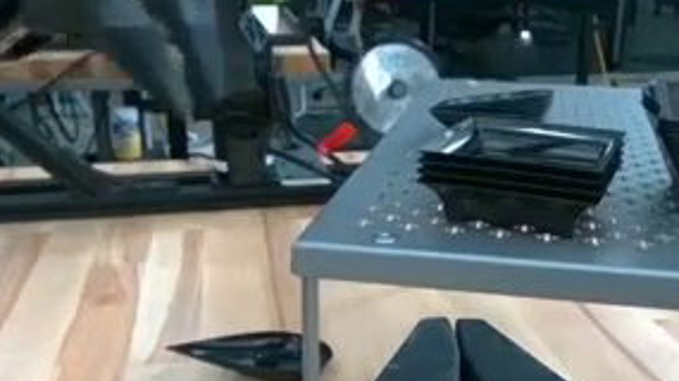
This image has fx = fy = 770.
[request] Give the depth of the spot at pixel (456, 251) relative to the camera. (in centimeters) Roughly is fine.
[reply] 25 centimeters
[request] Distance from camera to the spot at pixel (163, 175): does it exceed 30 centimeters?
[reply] Yes
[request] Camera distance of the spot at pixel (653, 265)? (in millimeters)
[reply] 235 millimeters
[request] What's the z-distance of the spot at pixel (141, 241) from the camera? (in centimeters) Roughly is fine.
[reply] 68 centimeters
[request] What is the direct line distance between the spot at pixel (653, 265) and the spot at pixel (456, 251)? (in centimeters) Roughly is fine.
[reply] 6 centimeters
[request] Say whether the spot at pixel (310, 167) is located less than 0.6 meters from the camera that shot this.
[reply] No
